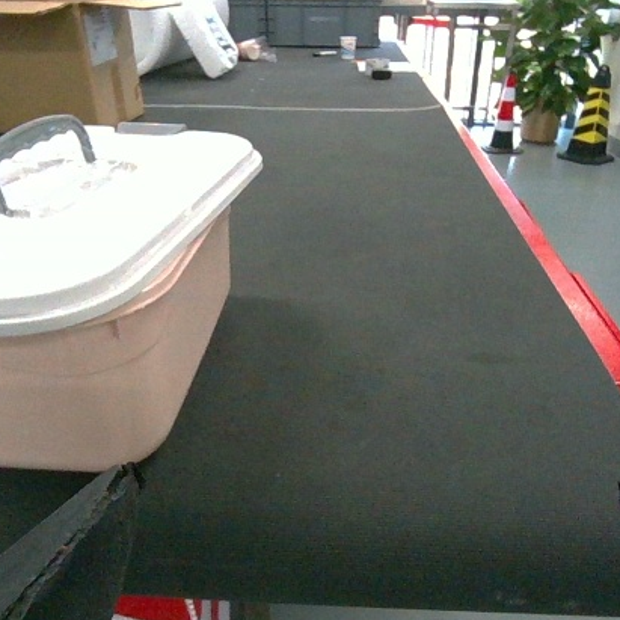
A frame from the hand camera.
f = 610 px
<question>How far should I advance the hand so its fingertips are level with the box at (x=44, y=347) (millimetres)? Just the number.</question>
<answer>207</answer>
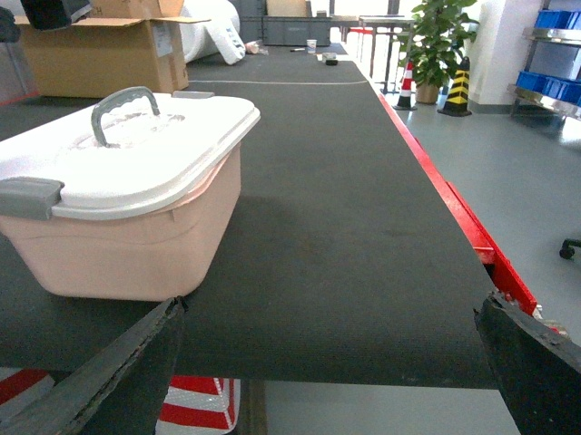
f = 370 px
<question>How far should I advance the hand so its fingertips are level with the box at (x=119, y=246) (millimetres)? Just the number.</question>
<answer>213</answer>
